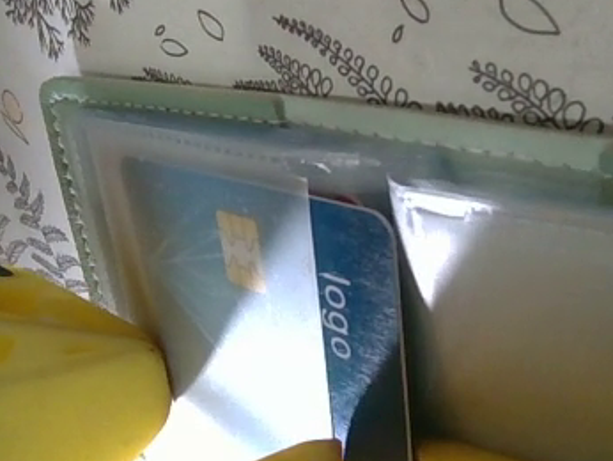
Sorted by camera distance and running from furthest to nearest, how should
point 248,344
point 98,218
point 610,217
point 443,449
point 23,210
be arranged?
point 23,210
point 98,218
point 248,344
point 443,449
point 610,217

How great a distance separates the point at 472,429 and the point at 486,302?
0.061ft

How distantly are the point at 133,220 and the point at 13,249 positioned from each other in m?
0.081

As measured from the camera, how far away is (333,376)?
0.307ft

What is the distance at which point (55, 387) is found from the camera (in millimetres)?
104

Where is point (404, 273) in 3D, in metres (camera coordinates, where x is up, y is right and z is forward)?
(-0.005, 0.012, 0.080)

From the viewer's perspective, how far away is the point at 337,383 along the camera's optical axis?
9.3cm

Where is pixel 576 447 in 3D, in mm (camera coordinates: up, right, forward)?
(-24, 29, 74)

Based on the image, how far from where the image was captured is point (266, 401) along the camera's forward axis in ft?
0.355

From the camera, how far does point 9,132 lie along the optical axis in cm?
15.6

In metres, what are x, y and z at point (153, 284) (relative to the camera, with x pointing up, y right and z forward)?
(-0.009, -0.025, 0.119)

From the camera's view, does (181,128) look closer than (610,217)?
No

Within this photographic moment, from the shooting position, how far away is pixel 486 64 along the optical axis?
0.070 m

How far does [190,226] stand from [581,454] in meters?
0.061

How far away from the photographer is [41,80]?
136 millimetres

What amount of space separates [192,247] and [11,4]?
0.213ft

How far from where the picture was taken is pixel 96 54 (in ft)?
0.393

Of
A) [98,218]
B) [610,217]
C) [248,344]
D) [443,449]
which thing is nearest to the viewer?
[610,217]

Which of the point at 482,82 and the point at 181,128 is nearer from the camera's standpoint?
the point at 482,82

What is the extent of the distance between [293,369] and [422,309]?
0.027m

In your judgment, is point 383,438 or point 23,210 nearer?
point 383,438

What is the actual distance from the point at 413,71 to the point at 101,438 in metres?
0.075

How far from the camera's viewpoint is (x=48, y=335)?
0.113 meters
